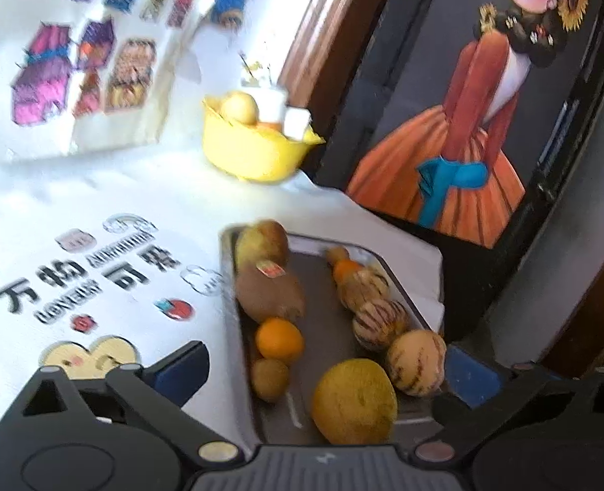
foreground pick, the spot at pixel (132, 343) vs the spot at pixel (581, 333) ... the spot at pixel (132, 343)
the spot at pixel (73, 125) observed depth ... 36.1 cm
camera range to the spot at pixel (503, 7) ... 75.8 cm
distant one of the spot at pixel (106, 246), the spot at pixel (450, 175) ... the spot at pixel (450, 175)
distance camera to the spot at pixel (544, 127) ... 96.3 cm
